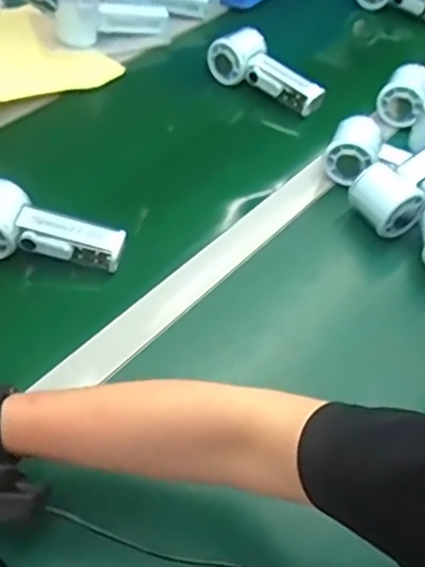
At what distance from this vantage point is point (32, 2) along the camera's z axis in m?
0.981

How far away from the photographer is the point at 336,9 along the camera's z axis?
1.197 meters

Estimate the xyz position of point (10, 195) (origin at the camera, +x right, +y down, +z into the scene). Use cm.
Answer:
(-19.4, -8.5, 61.1)

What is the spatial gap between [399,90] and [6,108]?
467 millimetres

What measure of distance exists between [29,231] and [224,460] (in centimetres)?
32.1

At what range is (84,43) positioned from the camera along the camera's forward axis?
0.911 m

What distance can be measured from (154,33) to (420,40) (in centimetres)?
45.3

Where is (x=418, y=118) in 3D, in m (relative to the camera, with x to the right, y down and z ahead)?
(0.246, -0.197, 0.776)

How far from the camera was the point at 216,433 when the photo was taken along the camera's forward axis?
0.387m

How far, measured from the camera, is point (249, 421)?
0.384 metres

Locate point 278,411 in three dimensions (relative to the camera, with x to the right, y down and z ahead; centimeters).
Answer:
(4.0, 7.7, 38.4)

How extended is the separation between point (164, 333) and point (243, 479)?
0.689 feet

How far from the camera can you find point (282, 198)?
30.14 inches

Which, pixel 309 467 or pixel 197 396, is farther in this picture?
pixel 197 396

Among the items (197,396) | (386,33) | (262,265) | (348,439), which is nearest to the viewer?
(348,439)

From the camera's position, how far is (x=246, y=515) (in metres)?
0.474

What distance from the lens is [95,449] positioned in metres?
0.397

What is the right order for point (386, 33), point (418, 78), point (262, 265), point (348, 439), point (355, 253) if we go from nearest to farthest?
point (348, 439) → point (262, 265) → point (355, 253) → point (418, 78) → point (386, 33)

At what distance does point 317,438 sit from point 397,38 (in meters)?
0.918

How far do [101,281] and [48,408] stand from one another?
0.243 meters

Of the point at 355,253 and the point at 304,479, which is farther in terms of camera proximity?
the point at 355,253

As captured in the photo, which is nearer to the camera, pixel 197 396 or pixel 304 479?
pixel 304 479

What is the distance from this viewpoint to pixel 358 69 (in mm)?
1209
